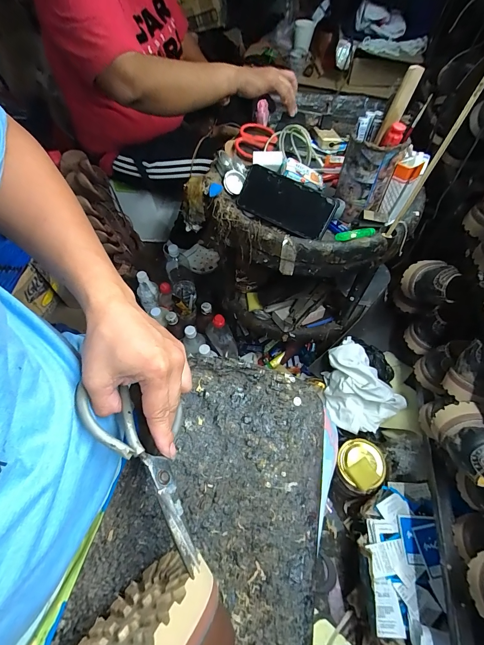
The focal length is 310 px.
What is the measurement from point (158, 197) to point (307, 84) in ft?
2.106

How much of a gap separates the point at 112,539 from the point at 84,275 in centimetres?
25.9

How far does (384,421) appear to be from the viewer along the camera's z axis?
72.0 centimetres

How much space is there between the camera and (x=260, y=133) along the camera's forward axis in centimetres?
62.9

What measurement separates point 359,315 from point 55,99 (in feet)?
4.220

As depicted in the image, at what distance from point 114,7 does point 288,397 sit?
2.569 feet

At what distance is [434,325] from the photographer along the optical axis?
61.4 cm

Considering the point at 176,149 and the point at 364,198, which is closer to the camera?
the point at 364,198

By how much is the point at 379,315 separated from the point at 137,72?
2.561ft

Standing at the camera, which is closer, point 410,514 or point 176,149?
point 410,514

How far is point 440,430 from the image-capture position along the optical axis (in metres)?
0.491

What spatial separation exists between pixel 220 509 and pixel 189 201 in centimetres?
51.0

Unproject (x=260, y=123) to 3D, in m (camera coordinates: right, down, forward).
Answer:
(0.040, -0.424, 0.650)

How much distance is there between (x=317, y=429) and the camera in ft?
1.335

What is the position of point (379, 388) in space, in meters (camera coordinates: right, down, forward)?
(0.310, 0.149, 0.688)

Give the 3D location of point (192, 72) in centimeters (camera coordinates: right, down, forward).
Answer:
(-9.4, -47.6, 58.3)

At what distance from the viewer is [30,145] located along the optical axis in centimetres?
31.0

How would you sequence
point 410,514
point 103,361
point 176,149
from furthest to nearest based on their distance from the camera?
point 176,149
point 410,514
point 103,361

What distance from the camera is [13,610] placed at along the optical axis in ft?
0.686

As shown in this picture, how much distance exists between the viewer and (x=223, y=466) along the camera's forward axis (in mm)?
359

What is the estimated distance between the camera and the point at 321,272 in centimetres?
52.1

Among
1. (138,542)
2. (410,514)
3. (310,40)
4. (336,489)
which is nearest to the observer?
(138,542)

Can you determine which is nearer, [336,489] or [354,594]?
[354,594]
